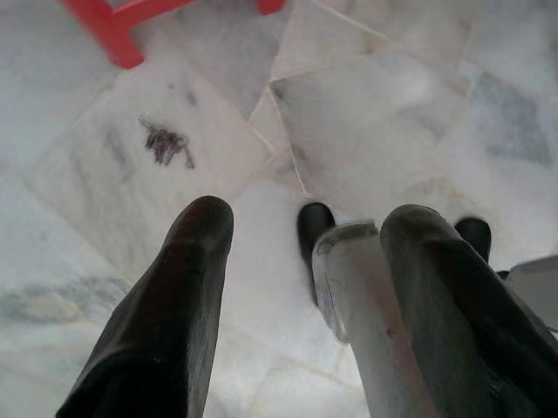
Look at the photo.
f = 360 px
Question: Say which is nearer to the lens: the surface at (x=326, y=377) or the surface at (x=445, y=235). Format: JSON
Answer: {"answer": "surface at (x=445, y=235)"}

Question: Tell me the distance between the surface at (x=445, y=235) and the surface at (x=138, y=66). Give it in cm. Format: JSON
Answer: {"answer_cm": 70.0}

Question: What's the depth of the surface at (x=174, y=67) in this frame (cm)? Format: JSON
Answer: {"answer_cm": 65.0}

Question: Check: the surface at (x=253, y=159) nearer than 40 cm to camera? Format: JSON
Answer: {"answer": false}

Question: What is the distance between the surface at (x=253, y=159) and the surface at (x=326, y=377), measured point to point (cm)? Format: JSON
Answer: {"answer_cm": 42.6}

